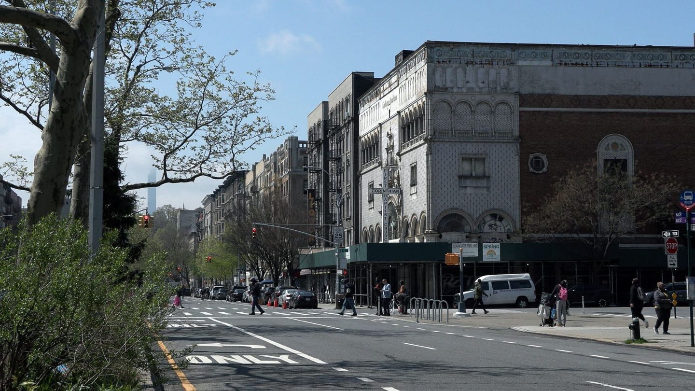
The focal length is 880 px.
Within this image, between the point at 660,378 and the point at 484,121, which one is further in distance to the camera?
the point at 484,121

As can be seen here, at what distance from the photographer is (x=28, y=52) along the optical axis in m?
16.3

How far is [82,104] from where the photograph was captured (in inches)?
628

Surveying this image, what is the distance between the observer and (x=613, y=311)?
46219 mm

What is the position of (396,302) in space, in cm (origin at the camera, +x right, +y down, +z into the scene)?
(278, 606, 4994)

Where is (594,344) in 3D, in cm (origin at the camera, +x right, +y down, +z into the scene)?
(667, 401, 2375)

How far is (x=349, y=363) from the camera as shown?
16594 mm

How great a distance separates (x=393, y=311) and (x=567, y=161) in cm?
1738

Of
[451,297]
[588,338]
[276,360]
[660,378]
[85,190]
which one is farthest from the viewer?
[451,297]

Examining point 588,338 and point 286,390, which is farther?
point 588,338

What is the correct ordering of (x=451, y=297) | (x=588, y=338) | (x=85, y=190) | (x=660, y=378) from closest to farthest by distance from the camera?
(x=660, y=378) < (x=85, y=190) < (x=588, y=338) < (x=451, y=297)

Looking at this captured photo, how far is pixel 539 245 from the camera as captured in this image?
178ft

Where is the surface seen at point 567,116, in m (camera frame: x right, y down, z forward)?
(14.33, -5.14, 57.41)

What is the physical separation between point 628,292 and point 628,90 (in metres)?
13.2

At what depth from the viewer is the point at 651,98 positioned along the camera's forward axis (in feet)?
190

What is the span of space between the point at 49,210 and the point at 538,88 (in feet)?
151

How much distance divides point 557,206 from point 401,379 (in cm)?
4128

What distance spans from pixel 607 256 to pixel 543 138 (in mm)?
8577

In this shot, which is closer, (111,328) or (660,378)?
(111,328)

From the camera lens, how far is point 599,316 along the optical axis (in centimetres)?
3966

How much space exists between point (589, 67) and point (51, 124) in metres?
47.6

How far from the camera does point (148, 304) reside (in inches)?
439

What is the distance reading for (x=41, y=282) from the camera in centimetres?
959
